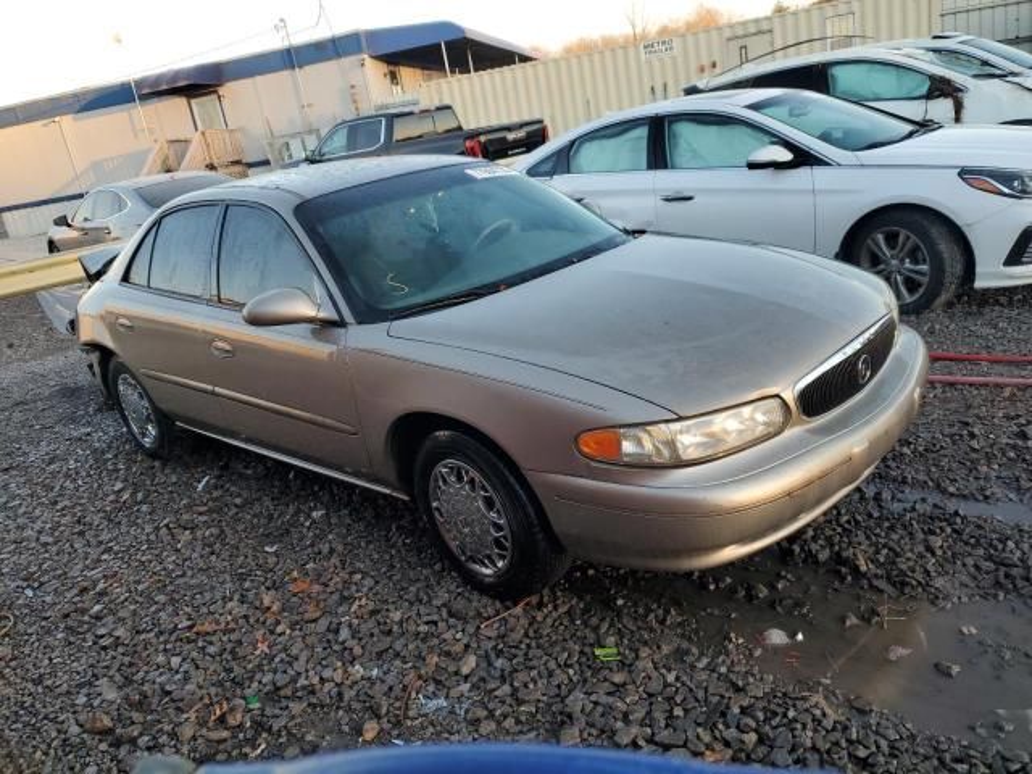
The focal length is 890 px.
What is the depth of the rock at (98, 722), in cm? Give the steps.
Opposite edges: (82, 723), (113, 723)
Actual size ≈ 10.6 cm
Size in the image = 113 - 82 = 31 px
Depth = focal length * actual size / size in the image = 890 * 10.6 / 31 = 304.3 cm
